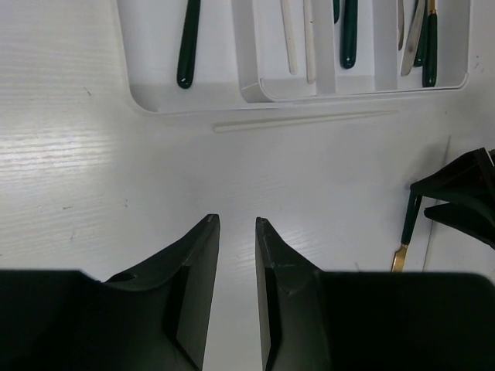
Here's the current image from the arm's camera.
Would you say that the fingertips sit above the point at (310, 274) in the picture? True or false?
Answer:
True.
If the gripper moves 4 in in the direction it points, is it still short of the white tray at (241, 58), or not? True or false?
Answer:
true
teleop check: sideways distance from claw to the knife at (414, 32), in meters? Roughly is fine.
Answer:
0.19 m right, roughly.
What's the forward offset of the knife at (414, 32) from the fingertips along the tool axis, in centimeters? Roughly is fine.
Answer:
Something like 27 cm.
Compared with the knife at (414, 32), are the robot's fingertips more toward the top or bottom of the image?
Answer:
The robot's fingertips are nearer the bottom of the image than the knife at (414, 32).
